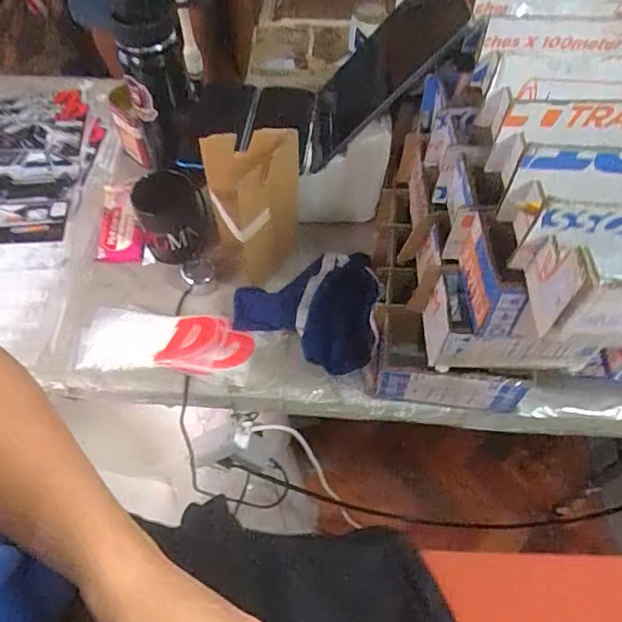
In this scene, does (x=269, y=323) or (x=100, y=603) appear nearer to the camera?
(x=100, y=603)

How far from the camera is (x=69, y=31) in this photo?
215.3 centimetres

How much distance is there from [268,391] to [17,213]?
0.483 m

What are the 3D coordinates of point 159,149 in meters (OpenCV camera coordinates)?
(-0.215, -0.231, 0.764)

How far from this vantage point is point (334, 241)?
31.96 inches

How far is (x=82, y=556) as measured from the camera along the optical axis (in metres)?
0.298

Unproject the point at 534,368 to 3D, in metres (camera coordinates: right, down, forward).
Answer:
(0.228, 0.059, 0.547)

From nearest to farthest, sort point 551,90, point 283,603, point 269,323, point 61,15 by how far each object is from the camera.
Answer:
1. point 283,603
2. point 551,90
3. point 269,323
4. point 61,15

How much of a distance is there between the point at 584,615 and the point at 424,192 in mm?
438

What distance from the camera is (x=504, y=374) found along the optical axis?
54.9cm

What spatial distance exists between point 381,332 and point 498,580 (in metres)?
0.290

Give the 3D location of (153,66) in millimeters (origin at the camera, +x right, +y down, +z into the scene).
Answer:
(-194, -302, 661)

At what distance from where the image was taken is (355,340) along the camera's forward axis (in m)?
0.642

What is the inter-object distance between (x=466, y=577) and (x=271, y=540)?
14.7cm

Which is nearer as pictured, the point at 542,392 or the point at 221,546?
the point at 221,546

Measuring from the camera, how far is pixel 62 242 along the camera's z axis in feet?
2.525

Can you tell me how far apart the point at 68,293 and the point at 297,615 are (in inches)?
20.47

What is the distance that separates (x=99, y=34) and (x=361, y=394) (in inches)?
76.38

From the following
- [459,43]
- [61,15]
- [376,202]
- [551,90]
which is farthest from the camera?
[61,15]

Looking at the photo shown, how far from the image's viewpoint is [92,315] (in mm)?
697

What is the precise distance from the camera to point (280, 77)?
852mm

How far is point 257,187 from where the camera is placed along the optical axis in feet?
1.981

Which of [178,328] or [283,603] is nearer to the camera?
[283,603]
